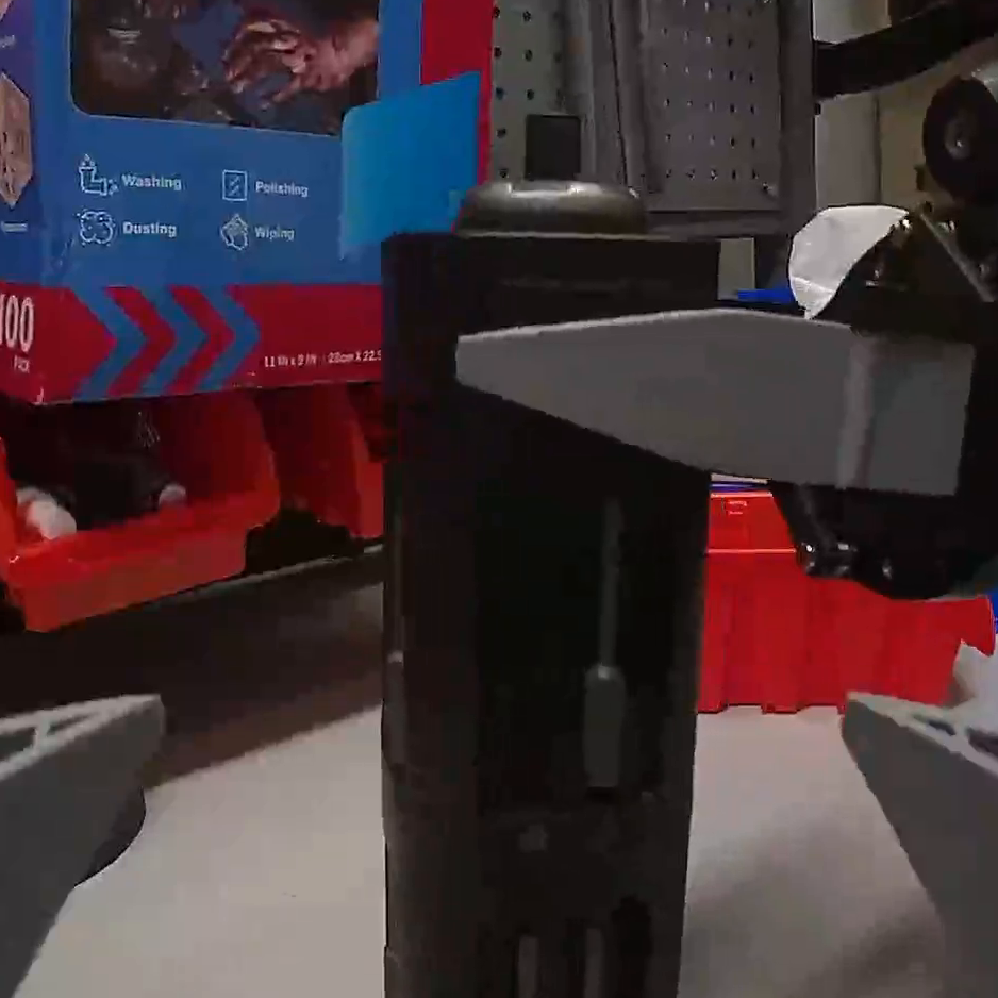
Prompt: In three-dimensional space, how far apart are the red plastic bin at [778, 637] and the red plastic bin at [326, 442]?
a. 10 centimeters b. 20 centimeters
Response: b. 20 centimeters

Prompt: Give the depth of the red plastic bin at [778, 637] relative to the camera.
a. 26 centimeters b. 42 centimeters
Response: b. 42 centimeters

